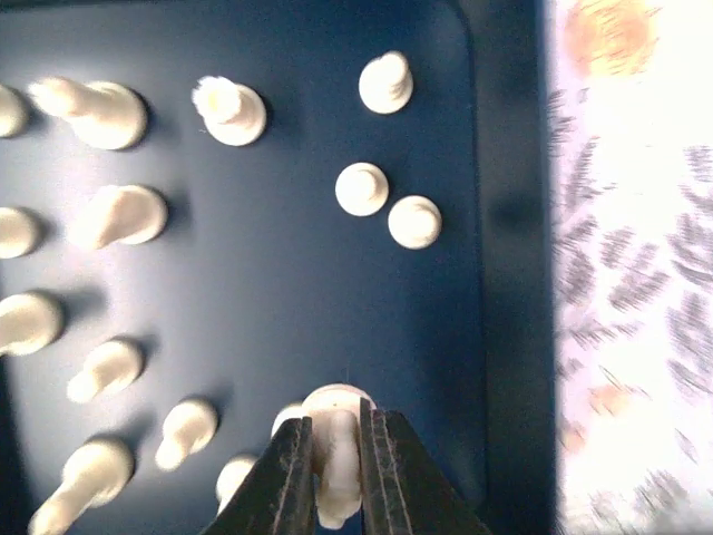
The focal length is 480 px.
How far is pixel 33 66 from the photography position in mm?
140

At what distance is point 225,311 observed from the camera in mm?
152

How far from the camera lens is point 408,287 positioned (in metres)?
0.154

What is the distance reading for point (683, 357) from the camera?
0.165 metres

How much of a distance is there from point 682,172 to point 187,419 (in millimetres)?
177

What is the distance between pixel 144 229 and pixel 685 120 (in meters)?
0.173

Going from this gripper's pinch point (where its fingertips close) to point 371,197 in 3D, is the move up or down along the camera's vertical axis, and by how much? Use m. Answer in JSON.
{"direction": "up", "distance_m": 0.055}

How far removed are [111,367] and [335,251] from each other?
77 mm

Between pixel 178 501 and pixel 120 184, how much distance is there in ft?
0.348

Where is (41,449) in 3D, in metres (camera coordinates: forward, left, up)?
(0.153, 0.105, -0.061)

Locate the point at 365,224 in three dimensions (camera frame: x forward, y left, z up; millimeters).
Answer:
(151, -3, 13)

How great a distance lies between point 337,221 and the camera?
5.92 inches

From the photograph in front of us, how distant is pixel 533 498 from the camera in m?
0.118

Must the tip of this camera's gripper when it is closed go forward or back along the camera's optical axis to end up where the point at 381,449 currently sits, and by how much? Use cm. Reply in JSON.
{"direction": "back", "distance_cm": 2.3}

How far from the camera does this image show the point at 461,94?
14.8 centimetres

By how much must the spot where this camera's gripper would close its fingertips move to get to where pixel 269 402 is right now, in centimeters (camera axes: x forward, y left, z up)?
(6.0, 2.6, -1.0)

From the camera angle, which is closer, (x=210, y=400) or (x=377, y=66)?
(x=377, y=66)

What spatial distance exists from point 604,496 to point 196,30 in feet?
0.670

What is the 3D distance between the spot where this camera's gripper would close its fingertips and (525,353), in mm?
51

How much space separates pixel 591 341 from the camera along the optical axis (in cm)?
16.2

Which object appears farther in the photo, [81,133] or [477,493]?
[477,493]

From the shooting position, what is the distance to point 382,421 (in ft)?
0.270

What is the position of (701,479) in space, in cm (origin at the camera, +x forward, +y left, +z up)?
(17.0, -12.0, -7.4)

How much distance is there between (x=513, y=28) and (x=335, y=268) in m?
0.081
